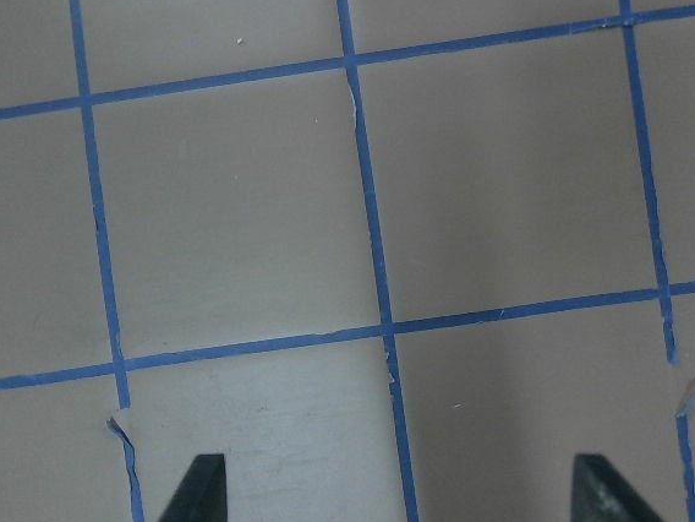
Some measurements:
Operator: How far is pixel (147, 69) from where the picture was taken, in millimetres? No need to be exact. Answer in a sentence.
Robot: Pixel (147, 69) is at a depth of 507 mm.
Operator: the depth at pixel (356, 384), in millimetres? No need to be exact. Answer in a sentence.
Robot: In camera coordinates, pixel (356, 384) has a depth of 497 mm.
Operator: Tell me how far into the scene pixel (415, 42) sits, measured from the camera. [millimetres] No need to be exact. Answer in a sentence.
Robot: Looking through the camera, pixel (415, 42) is about 498 mm away.
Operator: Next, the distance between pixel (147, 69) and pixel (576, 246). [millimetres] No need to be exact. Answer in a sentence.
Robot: Between pixel (147, 69) and pixel (576, 246), the distance is 411 mm.
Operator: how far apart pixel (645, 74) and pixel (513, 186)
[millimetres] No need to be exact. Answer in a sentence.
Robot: The segment joining pixel (645, 74) and pixel (513, 186) has a length of 151 mm.
